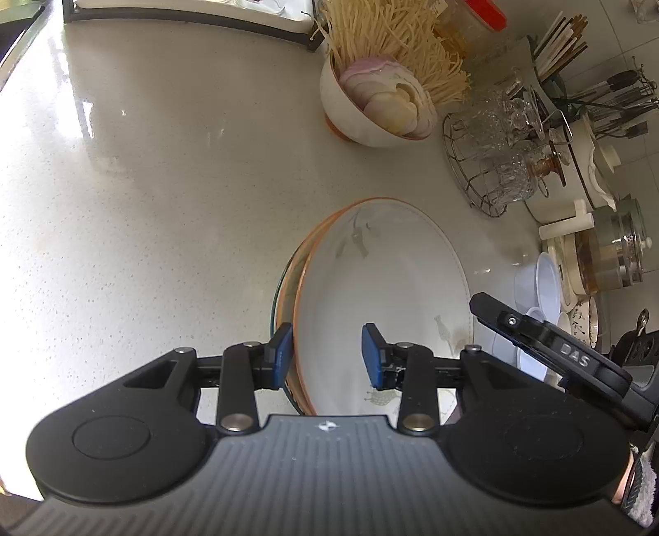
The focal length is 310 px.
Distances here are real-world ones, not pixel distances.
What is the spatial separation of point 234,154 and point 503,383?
0.755 feet

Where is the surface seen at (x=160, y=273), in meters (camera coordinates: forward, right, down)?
(0.182, -0.111, 0.010)

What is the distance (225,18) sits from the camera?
0.754ft

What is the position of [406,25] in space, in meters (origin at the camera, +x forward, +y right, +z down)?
(0.204, 0.066, -0.201)

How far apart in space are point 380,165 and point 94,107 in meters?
0.275

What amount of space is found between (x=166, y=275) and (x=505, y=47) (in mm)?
557

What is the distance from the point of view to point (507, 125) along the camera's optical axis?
0.966 feet

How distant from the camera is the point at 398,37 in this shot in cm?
20.6

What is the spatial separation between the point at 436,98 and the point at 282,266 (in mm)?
206

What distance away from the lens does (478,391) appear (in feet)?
0.224

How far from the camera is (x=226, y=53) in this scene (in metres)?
0.238

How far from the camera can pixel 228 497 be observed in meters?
0.038

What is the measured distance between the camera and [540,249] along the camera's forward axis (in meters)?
0.498

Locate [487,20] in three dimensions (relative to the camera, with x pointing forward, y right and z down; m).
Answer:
(0.276, 0.209, -0.316)

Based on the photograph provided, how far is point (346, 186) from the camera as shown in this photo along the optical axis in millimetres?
276

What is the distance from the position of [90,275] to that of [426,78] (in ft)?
1.020

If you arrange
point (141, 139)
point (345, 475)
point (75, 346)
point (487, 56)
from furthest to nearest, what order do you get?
point (487, 56) > point (141, 139) > point (75, 346) > point (345, 475)

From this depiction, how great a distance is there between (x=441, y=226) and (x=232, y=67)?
27.9cm

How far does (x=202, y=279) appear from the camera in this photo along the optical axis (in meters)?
0.197

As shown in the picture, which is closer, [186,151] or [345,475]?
[345,475]

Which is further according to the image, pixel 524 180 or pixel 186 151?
pixel 524 180

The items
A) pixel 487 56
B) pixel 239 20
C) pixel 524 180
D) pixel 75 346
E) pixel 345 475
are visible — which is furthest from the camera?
pixel 487 56
